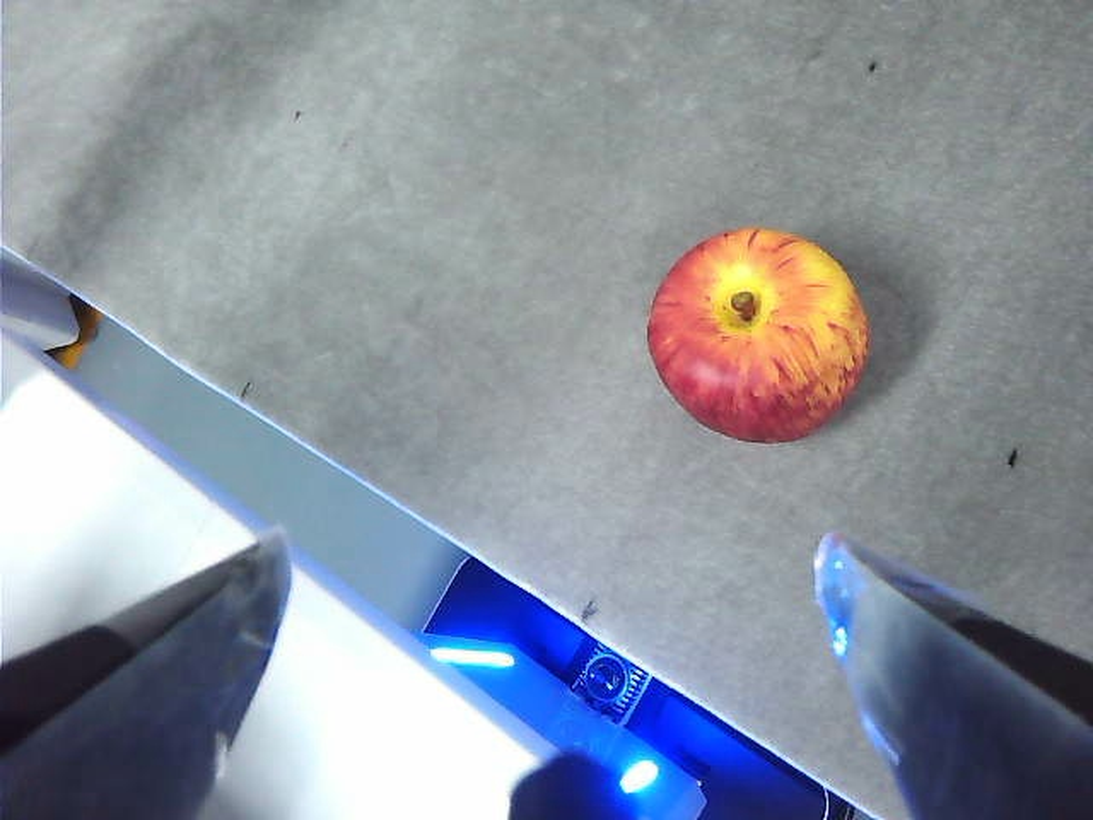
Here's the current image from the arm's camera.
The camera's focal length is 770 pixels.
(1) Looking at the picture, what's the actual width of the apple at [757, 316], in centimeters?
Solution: 7.3 centimeters.
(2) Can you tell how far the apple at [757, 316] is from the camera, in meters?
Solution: 0.251 meters.
